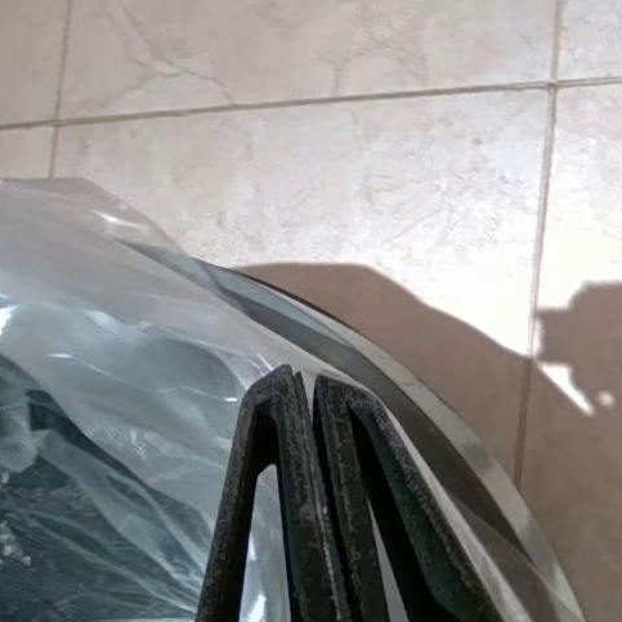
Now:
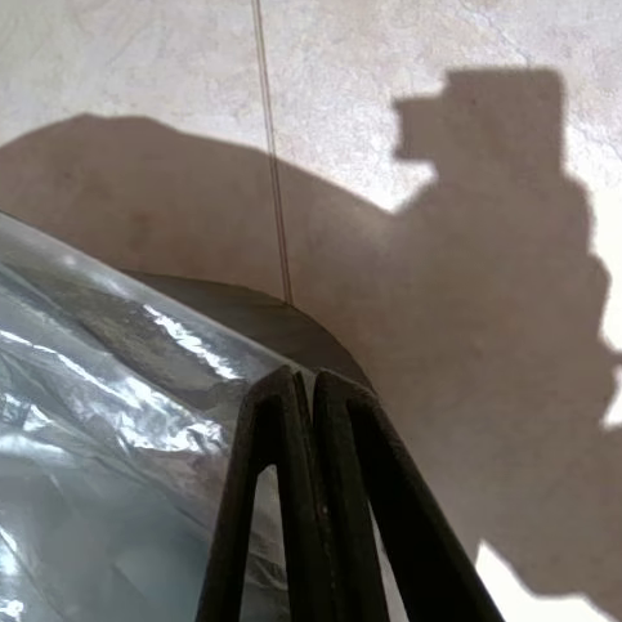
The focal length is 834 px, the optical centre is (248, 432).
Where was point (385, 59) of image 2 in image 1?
out of view
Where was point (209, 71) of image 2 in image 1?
[483, 265]
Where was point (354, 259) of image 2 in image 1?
[591, 464]
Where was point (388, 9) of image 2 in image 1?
out of view
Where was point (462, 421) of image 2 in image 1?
out of view
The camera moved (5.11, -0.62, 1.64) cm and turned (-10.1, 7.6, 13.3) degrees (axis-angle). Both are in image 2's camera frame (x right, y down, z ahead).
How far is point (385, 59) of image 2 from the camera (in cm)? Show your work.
Same point in image 1: out of view, so can't triangulate
Depth by eye ≈ 36.1 cm
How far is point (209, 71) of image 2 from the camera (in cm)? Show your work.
Same point in image 1: (483, 265)
Lens distortion: small
Without the rotation = (483, 265) rotated by (10.1, -7.6, -13.3) degrees = (315, 73)
Parallax in x = 315 - 209 = 106 px
Pixels from centre = 315 - 248 = 67 px
Depth = (focal length * move right - pixels from centre * move ahead) / parallax = (834 * 5.11 - 67 * 1.64) / 106 = (4261.74 - 109.88) / 106 = 4151.86 / 106 = 39.2 cm
